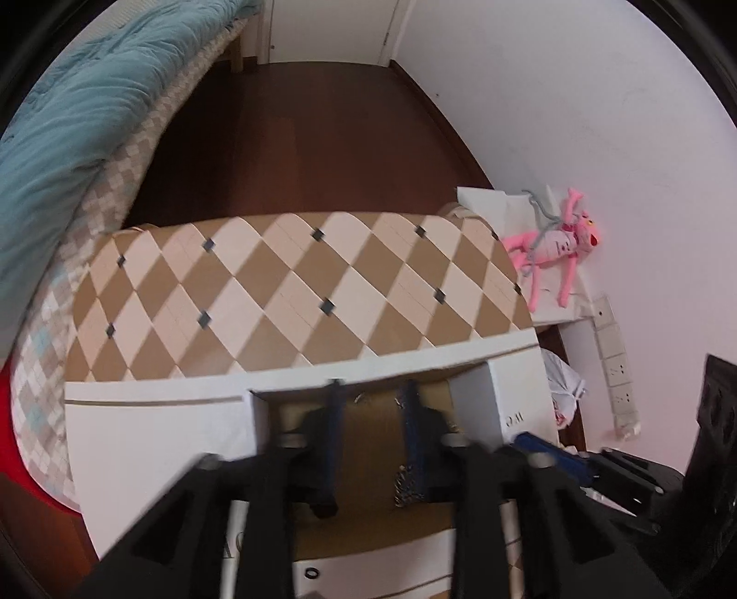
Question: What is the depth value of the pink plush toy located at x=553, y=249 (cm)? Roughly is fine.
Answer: Depth: 65 centimeters.

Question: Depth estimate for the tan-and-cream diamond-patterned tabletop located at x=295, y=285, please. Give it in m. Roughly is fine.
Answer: 0.27 meters.

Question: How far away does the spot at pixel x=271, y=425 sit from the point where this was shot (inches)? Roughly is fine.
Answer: 8 inches or so.

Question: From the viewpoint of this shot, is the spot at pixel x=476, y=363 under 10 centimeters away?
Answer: No

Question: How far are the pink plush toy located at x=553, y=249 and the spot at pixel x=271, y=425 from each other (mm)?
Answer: It's about 785 millimeters.

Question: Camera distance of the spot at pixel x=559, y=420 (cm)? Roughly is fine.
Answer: Maybe 57 centimeters.

